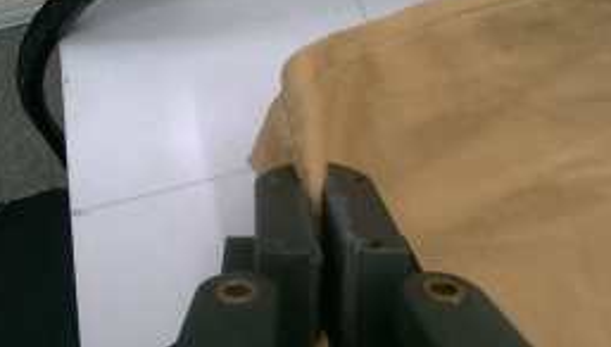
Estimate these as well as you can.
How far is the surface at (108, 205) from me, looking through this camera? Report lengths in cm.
about 14.9 cm
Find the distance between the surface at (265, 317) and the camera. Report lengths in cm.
about 6.5 cm
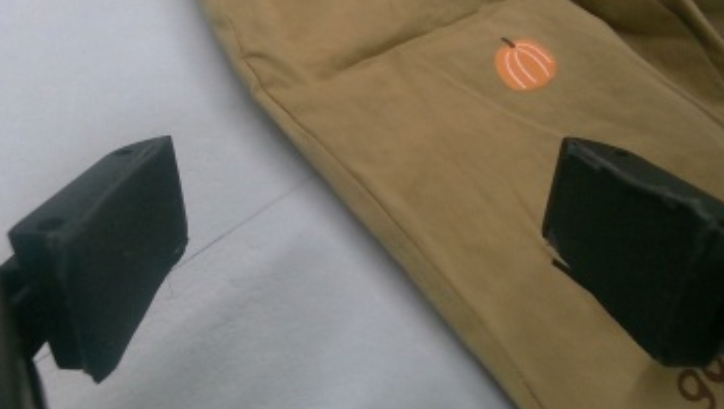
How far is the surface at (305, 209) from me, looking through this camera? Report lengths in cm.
about 14.9 cm
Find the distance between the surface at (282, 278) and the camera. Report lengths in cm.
about 13.7 cm
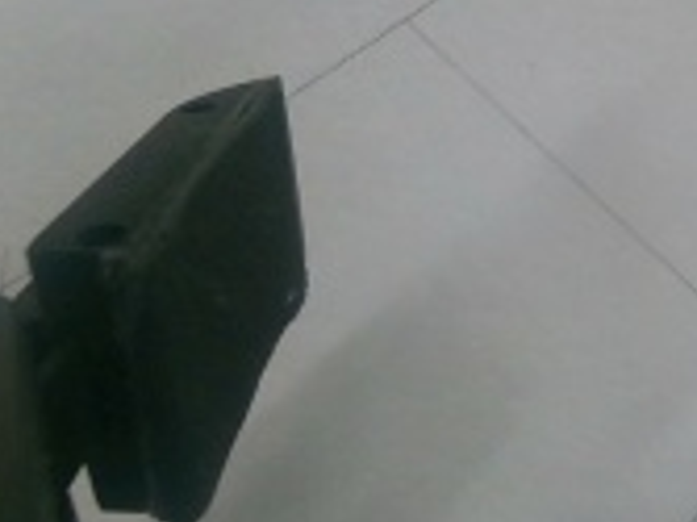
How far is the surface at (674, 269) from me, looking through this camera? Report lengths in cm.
about 14.1 cm
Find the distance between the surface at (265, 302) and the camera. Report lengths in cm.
about 10.6 cm
